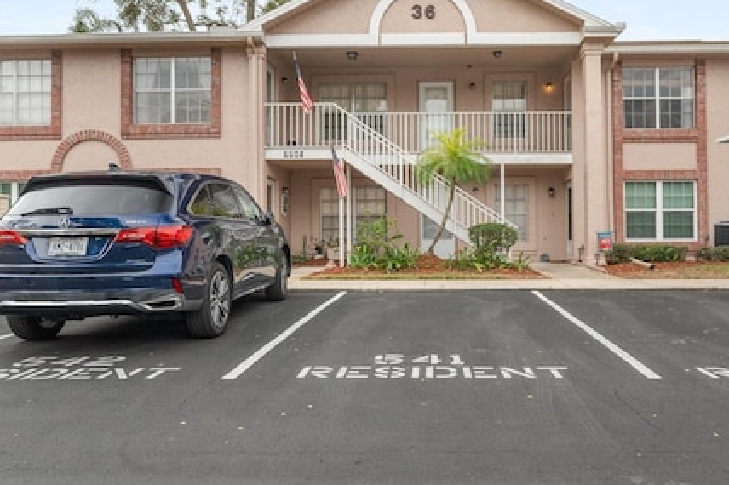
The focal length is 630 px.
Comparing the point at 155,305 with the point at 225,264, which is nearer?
the point at 155,305

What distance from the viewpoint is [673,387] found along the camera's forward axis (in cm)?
484

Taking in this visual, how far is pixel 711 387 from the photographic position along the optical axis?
15.8ft

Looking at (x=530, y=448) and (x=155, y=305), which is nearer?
(x=530, y=448)

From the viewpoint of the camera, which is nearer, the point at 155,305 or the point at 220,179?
the point at 155,305

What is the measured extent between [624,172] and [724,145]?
2709 millimetres

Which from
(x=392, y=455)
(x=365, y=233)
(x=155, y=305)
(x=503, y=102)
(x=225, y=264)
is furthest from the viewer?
(x=503, y=102)

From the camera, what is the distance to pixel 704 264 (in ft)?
47.7

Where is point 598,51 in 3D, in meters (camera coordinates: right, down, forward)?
(5.81, -4.74, 14.94)

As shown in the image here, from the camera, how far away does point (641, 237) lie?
53.6ft

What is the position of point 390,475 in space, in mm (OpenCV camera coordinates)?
(148, 1249, 3405)

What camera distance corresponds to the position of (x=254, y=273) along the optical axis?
8.45 meters

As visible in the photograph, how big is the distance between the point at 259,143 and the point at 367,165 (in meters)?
2.92

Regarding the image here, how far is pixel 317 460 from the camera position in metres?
3.66

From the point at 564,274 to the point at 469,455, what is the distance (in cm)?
1041

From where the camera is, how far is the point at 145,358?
6297 millimetres

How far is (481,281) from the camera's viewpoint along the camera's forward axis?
38.9ft

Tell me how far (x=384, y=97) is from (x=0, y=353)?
13.4 meters

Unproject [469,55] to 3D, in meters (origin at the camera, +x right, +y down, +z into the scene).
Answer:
(2.85, -5.09, 16.68)

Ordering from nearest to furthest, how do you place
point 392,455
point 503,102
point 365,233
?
point 392,455 → point 365,233 → point 503,102

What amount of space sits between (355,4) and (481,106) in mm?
4599

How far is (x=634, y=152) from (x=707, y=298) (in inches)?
300

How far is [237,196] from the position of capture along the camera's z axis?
28.0 feet
